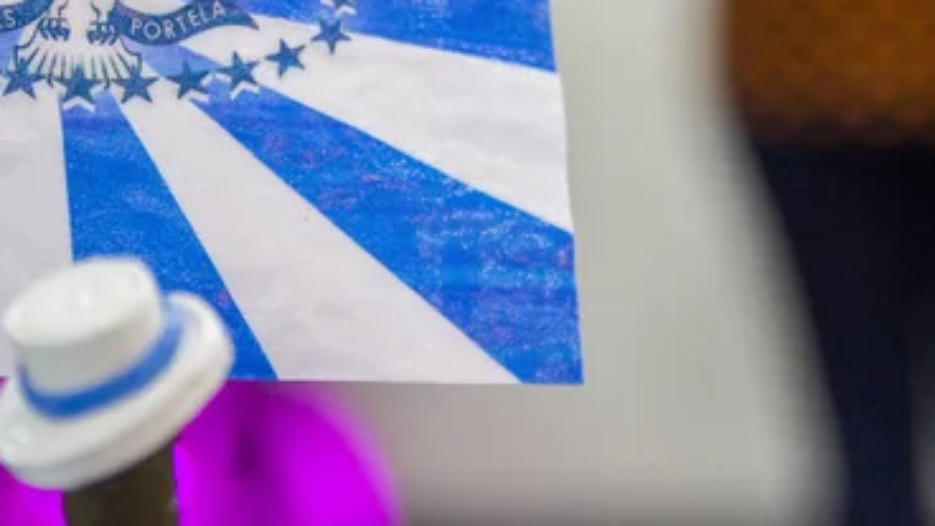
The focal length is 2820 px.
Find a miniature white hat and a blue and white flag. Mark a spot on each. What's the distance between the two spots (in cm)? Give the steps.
Miniature white hat: at (102, 372), depth ≈ 42.5 cm
Blue and white flag: at (135, 49), depth ≈ 52.4 cm
Gap across the image ≈ 4.7 cm
Depth gap = 52.4 - 42.5 = 9.9 cm
Total distance = sqrt(gap across the image^2 + depth gap^2) = sqrt(4.7^2 + 9.9^2) = 11.0 cm
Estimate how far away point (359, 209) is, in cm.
52.7
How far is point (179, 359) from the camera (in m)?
0.432
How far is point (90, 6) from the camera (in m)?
0.521
